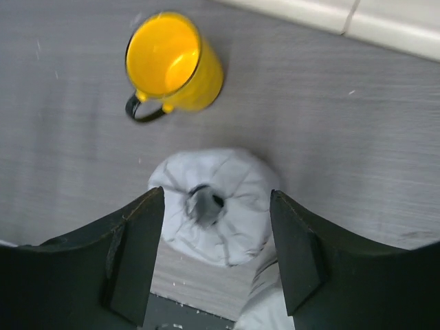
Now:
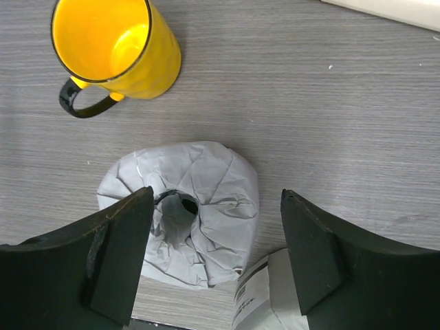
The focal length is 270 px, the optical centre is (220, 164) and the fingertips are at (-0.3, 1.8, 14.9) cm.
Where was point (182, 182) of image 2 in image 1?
[213, 179]
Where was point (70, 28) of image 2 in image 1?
[139, 54]
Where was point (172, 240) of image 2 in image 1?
[201, 224]
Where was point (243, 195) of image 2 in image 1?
[259, 193]
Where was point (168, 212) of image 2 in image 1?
[201, 201]
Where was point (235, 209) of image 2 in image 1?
[252, 203]
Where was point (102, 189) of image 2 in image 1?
[151, 182]
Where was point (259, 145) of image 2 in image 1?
[284, 155]
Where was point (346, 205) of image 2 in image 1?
[359, 216]
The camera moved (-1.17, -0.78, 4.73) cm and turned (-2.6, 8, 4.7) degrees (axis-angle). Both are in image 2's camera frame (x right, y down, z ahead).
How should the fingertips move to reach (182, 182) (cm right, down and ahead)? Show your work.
Same point in image 1: (213, 179)
Lens distortion: small
Without the rotation = (213, 179) rotated by (2.6, -8, -4.7) degrees = (176, 169)
Shift in y = 169 - 182 = -13 px
Pixels from centre = 169 - 164 = 5 px
Depth = (focal length · move down - pixels from centre · move ahead) / shift = (270 · (-0.78) - 5 · 4.73) / (-13) = (-210.6 - 23.65) / (-13) = -234.25 / (-13) = 18.0 cm
Right of the camera = (x - centre x) · depth / focal length = (182 - 220) · 18.0 / 270 = -2.5 cm
Down from the camera = (y - centre y) · depth / focal length = (182 - 164) · 18.0 / 270 = 1.2 cm
Offset = (right, down, depth) - fingertips = (-2.5, 1.2, 18.0) - (-0.3, 1.8, 14.9) = (-2.2, -0.6, 3.1) cm
Between the fingers? no
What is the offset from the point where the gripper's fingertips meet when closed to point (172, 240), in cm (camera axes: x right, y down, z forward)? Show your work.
Same point in image 1: (201, 224)
Lens distortion: small
Without the rotation = (201, 224) rotated by (2.6, -8, -4.7) degrees = (167, 215)
Shift in y = 215 - 240 = -25 px
Pixels from centre = 215 - 164 = 51 px
Depth = (focal length · move down - pixels from centre · move ahead) / shift = (270 · (-0.78) - 51 · 4.73) / (-25) = (-210.6 - 241.23) / (-25) = -451.83 / (-25) = 18.1 cm
Right of the camera = (x - centre x) · depth / focal length = (172 - 220) · 18.1 / 270 = -3.2 cm
Down from the camera = (y - centre y) · depth / focal length = (240 - 164) · 18.1 / 270 = 5.1 cm
Offset = (right, down, depth) - fingertips = (-3.2, 5.1, 18.1) - (-0.3, 1.8, 14.9) = (-2.9, 3.3, 3.2) cm
Between the fingers? no
